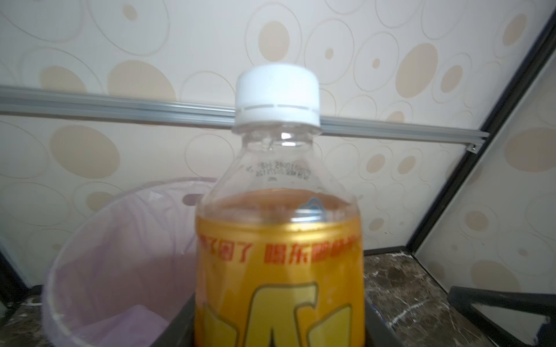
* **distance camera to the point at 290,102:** 0.064 metres.
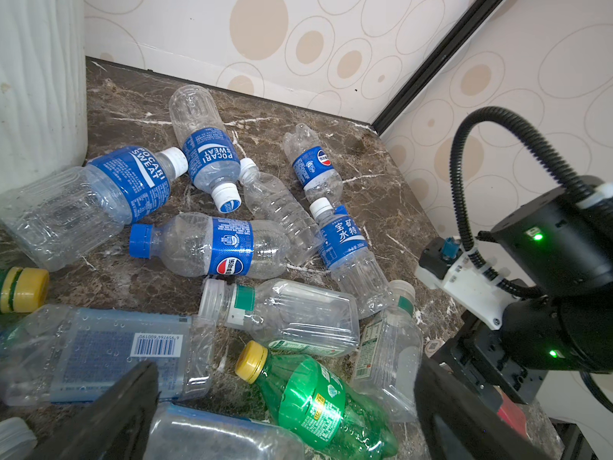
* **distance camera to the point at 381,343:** 0.299 metres.
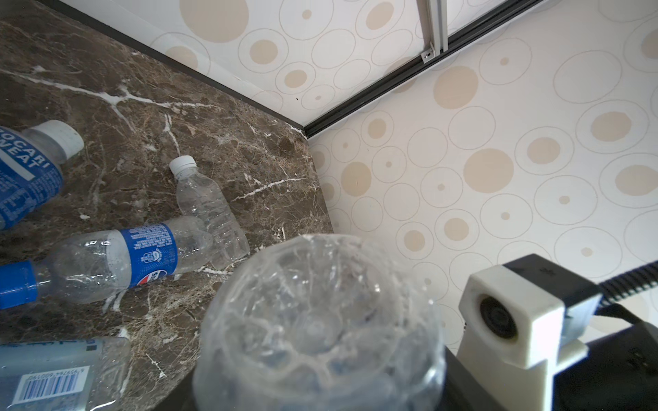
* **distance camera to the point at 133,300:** 0.251 metres.
